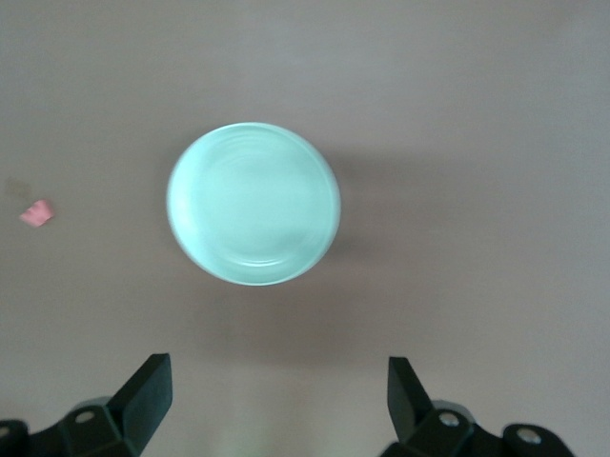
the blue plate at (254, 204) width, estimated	20 cm
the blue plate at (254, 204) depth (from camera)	45 cm
